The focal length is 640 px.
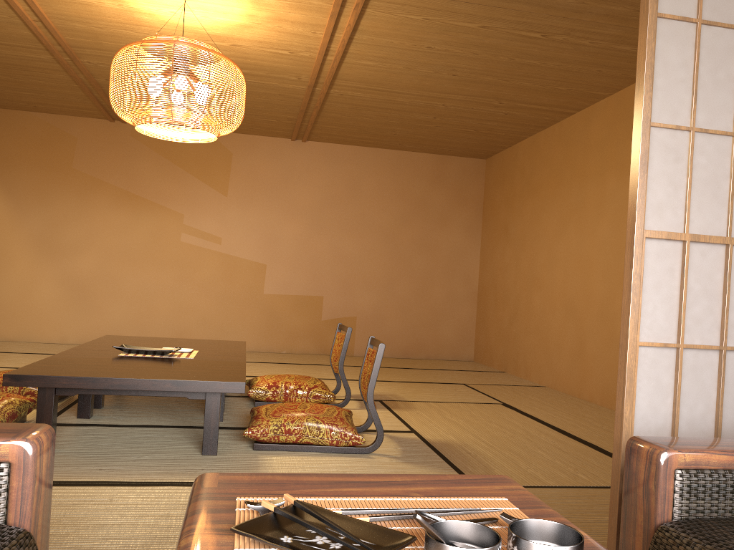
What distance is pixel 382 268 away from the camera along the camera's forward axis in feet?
25.0

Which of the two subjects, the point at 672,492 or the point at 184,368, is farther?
the point at 184,368

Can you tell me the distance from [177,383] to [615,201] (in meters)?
3.73

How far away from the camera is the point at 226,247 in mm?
7284

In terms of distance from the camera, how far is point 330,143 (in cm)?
750

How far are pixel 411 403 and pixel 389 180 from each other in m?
3.71

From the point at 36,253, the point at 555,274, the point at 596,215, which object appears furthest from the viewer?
the point at 36,253

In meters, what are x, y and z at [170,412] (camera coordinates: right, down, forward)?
(-1.16, 0.74, 3.76)

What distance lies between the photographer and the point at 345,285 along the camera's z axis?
24.7 ft

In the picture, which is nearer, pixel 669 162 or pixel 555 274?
pixel 669 162

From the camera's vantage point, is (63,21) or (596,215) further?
(596,215)

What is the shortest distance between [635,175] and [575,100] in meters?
4.00

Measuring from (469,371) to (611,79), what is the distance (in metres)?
3.25

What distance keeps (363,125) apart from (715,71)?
3.97 meters

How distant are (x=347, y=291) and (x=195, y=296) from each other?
175 centimetres

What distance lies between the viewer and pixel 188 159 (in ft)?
23.6

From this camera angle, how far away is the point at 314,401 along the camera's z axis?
13.6ft

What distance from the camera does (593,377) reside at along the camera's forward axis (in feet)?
16.9

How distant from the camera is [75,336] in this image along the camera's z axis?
22.9ft

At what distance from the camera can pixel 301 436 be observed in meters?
3.05

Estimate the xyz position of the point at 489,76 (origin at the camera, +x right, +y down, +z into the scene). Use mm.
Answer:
(949, -1628, 4905)

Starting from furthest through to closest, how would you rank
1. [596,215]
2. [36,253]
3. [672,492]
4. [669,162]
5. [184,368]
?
[36,253], [596,215], [184,368], [669,162], [672,492]

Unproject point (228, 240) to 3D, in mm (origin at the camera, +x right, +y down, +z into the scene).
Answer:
(-1590, -544, 7286)
